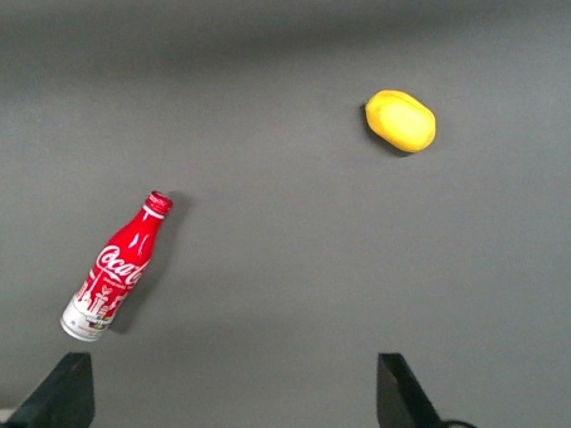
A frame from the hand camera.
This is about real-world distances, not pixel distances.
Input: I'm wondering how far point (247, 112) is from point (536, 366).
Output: 0.466 m
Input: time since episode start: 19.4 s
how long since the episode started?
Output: 19.4 s
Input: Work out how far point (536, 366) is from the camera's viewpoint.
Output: 0.610 m
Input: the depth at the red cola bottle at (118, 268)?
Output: 0.538 m
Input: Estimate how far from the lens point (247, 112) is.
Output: 0.559 m
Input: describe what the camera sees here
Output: A red and white Coca-Cola bottle and a yellow lemon-like object lie apart on a plain grey surface, with two dark gripper fingers at the bottom edge.
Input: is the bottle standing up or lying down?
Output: lying on its side
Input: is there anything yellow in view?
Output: Yes, there's a yellow object in view.
